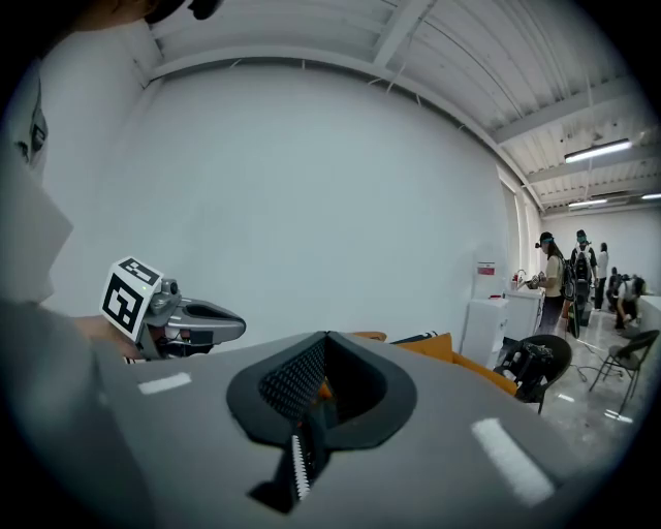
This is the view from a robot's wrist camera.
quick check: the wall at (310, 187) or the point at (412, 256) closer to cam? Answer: The wall at (310, 187).
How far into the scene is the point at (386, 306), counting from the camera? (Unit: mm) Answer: 897mm.
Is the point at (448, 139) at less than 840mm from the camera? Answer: No.
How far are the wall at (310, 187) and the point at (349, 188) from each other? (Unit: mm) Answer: 225mm.
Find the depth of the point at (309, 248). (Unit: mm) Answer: 789mm.
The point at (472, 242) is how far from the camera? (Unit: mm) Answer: 1119mm.
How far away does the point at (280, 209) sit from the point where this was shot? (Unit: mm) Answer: 754mm.
